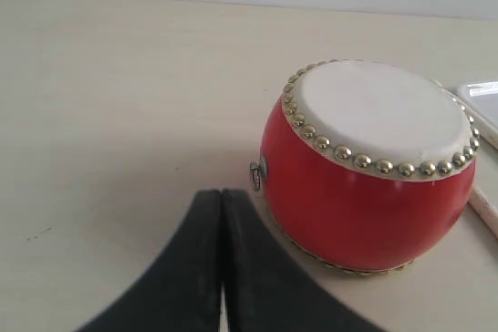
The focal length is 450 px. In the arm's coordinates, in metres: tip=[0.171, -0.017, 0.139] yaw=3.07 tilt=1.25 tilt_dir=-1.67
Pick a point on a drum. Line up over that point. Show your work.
Drum: at (368, 164)
Where the gripper would land: below the picture
Gap right in the picture ≈ 0.084 m
Gap up in the picture ≈ 0.089 m
Picture right, in the arm's axes = (cos(yaw), sin(yaw)) = (cos(3.07), sin(3.07)) = (-0.997, 0.072)
Picture up, in the arm's axes = (-sin(yaw), cos(yaw)) = (-0.072, -0.997)
Move = gap right * picture right + gap up * picture up = 0.084 * (-0.997, 0.072) + 0.089 * (-0.072, -0.997) = (-0.090, -0.083) m
Goal = tip + move = (0.171, -0.017) + (-0.090, -0.083) = (0.081, -0.100) m
Distance to move = sqrt((-0.090)^2 + (-0.083)^2) = 0.122 m
Lined up before moving (within 0.02 m)? 0.122 >= 0.02, so no
